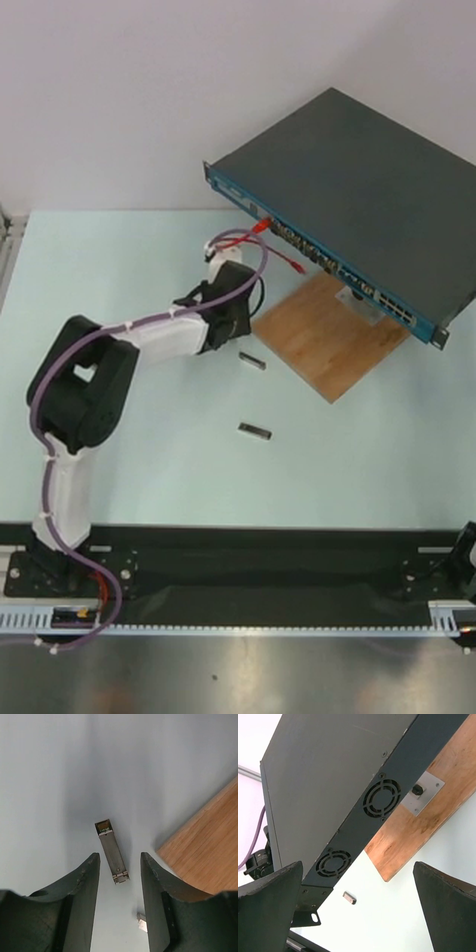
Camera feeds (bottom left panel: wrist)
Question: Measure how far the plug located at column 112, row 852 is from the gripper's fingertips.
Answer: 1.9 cm

